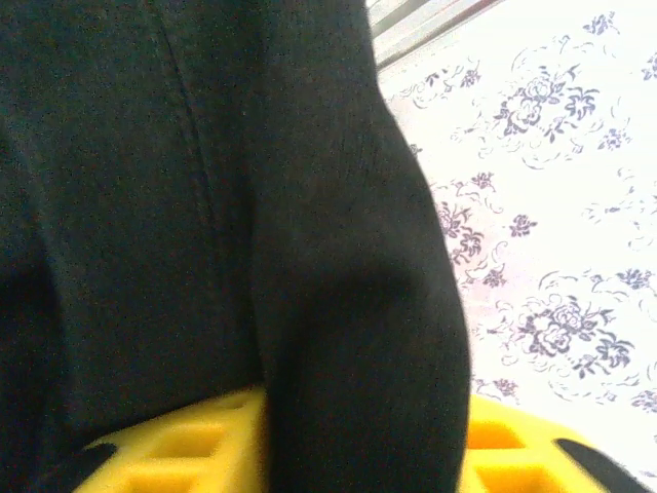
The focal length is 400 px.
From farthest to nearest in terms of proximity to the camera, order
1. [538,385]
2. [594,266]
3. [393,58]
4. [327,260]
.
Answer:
[393,58]
[538,385]
[594,266]
[327,260]

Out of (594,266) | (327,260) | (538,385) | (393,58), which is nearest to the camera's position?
(327,260)

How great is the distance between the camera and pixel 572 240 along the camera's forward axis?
0.624 ft

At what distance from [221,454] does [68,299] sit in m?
0.040

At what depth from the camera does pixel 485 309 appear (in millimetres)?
225

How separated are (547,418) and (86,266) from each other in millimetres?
218

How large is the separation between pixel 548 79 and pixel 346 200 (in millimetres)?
184

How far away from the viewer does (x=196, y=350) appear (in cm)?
7.8

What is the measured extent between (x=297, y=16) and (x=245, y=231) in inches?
1.58

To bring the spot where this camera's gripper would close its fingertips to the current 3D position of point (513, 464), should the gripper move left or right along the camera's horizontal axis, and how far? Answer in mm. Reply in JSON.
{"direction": "right", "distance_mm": 26}

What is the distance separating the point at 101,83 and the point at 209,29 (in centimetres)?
2.2

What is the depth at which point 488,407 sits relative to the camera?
73 millimetres

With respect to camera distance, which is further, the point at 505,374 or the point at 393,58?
the point at 393,58

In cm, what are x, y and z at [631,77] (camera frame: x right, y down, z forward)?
(13.0, -7.3, 17.1)

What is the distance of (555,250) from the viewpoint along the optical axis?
196 millimetres

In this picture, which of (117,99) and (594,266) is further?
(594,266)

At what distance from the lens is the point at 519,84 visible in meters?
0.207

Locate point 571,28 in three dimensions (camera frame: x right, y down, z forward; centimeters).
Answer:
(11.4, -10.4, 18.8)

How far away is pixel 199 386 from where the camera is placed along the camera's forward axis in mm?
80

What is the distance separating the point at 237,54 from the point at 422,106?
8.01 inches

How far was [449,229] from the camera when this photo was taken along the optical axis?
0.794ft

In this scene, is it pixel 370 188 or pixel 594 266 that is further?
pixel 594 266

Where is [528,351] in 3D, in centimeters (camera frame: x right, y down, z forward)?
(10.3, 5.5, 20.7)

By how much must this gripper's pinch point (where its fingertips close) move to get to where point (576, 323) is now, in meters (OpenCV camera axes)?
(0.116, 0.001, 0.096)

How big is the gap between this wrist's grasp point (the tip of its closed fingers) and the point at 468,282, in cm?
16.1

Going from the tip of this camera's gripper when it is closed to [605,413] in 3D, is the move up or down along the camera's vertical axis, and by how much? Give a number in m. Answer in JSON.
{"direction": "down", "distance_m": 0.041}

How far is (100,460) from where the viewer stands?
0.060 metres
